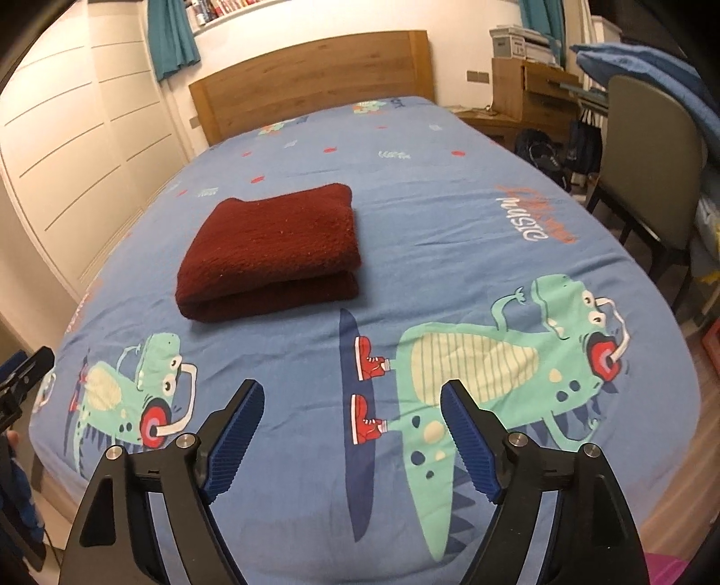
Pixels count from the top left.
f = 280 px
**Question:** How much deeper does the spot at pixel (224, 340) sit in the image than the spot at pixel (328, 546), in millimeters?
**Answer:** 157 millimeters.

**Question:** How far is the spot at pixel (170, 332) from where the picture was taken, in millimeters?
**Answer:** 366 millimeters.

**Question:** Estimate the real-world distance between the spot at pixel (328, 546) and the spot at pixel (488, 265). Use millimeters.
**Answer:** 377 millimeters.

